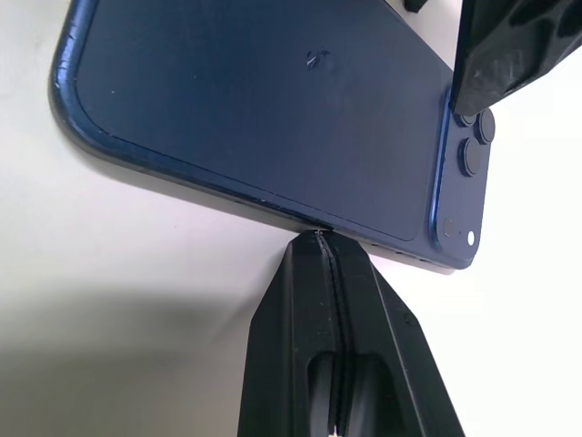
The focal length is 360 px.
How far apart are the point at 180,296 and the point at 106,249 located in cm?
1.9

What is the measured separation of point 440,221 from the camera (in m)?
0.129

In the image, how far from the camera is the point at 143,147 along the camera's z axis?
0.232ft

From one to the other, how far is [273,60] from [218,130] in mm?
23

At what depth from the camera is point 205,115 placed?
7.7cm

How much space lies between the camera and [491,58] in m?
0.087

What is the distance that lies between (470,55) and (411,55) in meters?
0.041

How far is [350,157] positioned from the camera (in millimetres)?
100

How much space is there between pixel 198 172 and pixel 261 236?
0.027m

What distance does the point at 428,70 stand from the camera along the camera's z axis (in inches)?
5.16

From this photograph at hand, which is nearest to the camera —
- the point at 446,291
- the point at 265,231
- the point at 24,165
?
the point at 24,165

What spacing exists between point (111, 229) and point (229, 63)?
0.146ft

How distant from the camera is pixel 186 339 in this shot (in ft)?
0.277

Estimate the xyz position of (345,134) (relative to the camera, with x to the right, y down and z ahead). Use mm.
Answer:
(16, -23, 99)

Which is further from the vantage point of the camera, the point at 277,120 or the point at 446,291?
the point at 446,291

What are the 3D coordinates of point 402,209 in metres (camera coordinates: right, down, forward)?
(0.037, -0.003, 0.115)

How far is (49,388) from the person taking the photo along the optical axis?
70 millimetres

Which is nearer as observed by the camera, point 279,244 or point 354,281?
point 354,281

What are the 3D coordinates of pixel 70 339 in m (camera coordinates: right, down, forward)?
(-0.044, 0.025, 0.073)

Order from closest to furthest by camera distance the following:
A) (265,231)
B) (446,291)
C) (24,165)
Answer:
1. (24,165)
2. (265,231)
3. (446,291)

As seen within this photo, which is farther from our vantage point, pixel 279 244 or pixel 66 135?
pixel 279 244

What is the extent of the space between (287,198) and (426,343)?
0.148 feet

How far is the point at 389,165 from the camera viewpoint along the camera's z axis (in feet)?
0.366
